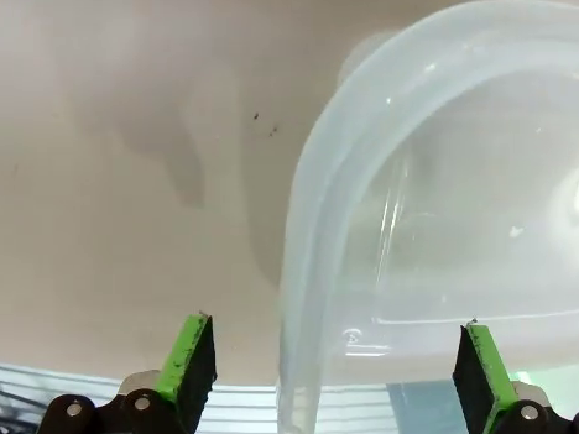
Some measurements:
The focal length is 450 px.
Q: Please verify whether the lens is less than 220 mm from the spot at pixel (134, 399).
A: Yes.
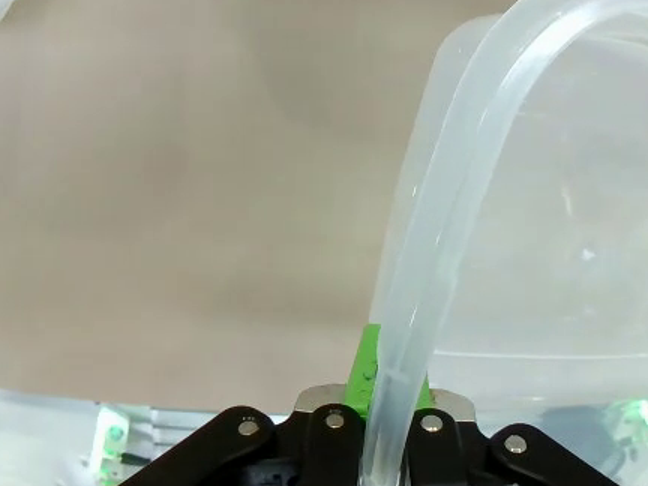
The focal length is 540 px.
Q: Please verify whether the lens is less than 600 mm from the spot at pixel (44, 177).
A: Yes.
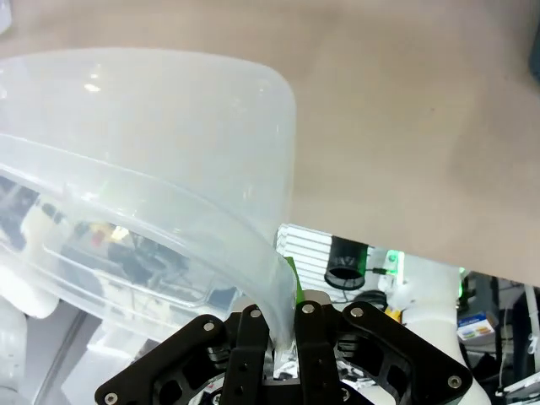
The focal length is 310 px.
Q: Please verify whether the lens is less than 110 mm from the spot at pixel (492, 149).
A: No.
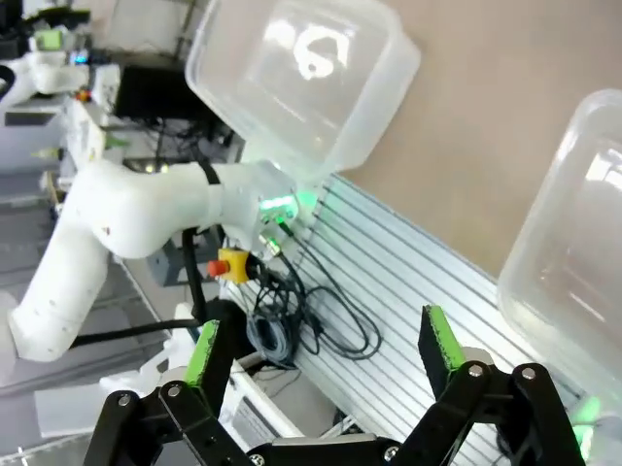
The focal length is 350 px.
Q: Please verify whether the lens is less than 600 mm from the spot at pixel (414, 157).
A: Yes.
